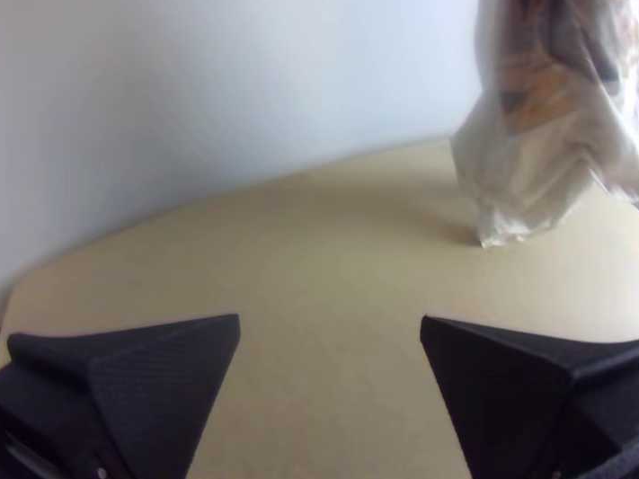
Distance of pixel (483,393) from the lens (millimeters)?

about 65 millimeters

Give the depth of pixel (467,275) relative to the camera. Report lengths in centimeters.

about 32.7 centimeters

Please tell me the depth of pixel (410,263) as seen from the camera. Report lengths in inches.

about 13.8 inches

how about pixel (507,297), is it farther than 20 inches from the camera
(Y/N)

N

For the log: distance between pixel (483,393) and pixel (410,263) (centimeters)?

about 29.3 centimeters

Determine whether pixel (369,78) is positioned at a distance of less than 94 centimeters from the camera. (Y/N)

Y

